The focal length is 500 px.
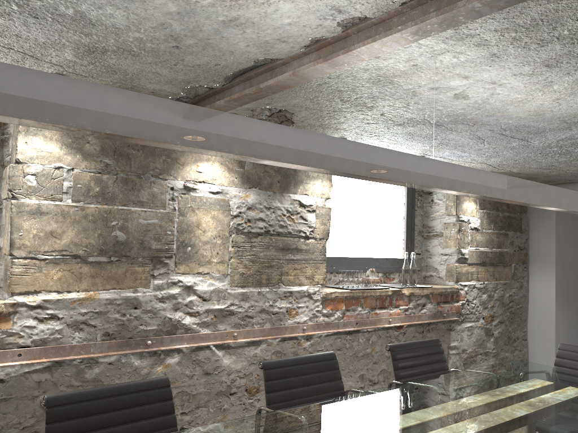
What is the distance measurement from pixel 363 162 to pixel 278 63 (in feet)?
2.22

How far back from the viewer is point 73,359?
2.54 metres

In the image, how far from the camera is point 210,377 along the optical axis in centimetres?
304

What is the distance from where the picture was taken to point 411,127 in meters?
3.11

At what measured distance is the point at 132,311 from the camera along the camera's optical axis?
2.74 meters

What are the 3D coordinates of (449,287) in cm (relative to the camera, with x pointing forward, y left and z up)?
(452, -144, -64)

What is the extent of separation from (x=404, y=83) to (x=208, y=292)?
1.65 meters

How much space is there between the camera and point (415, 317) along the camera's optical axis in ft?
13.8

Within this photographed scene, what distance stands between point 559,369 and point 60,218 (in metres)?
2.94

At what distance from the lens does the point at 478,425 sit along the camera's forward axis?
1.95 m

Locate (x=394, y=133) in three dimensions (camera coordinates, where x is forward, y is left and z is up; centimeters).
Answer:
(330, -70, 55)

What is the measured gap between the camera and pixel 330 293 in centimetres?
363

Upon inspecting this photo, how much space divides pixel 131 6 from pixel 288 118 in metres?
1.53

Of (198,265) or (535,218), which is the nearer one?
(198,265)

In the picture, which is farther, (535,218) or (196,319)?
(535,218)

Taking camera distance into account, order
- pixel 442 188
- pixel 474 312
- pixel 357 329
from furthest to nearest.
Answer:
pixel 474 312
pixel 357 329
pixel 442 188

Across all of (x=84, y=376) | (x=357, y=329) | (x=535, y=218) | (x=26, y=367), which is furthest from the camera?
(x=535, y=218)

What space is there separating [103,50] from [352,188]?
8.93ft

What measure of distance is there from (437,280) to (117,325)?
10.3 ft

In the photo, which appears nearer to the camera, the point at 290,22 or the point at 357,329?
the point at 290,22

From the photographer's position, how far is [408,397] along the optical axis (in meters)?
2.30

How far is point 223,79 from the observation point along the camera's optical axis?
2344mm

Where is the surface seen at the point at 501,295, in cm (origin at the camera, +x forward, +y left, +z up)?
(510, -216, -81)
